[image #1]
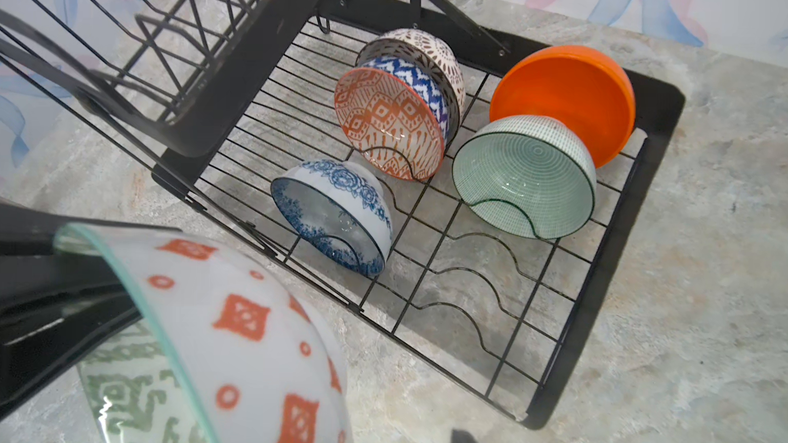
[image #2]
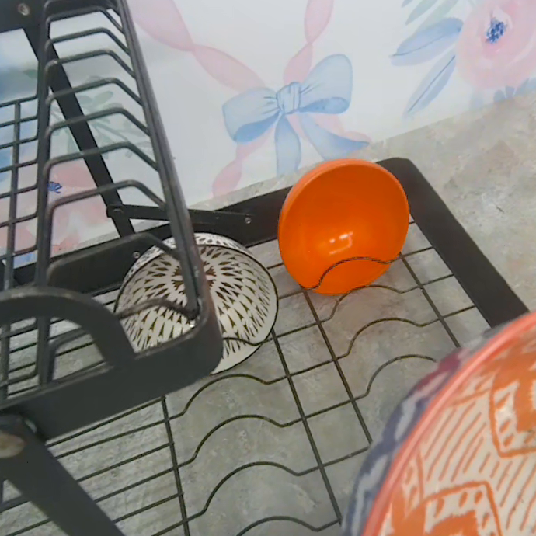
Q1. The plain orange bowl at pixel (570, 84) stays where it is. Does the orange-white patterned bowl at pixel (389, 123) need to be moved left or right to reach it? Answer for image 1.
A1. right

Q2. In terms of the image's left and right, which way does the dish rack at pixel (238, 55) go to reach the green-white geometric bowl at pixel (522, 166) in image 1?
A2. right

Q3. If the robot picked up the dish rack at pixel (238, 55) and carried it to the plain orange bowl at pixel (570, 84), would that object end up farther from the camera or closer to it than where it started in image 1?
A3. farther

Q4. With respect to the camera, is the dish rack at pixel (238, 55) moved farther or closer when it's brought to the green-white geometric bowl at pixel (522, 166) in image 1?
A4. farther

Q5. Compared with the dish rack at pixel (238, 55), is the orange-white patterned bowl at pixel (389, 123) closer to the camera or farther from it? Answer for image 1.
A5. farther

